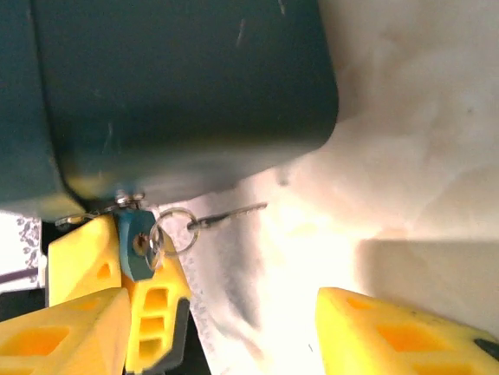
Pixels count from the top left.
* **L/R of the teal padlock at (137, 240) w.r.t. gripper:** left
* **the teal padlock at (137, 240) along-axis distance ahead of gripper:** 3.3 centimetres
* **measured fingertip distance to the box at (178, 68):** 6.3 centimetres
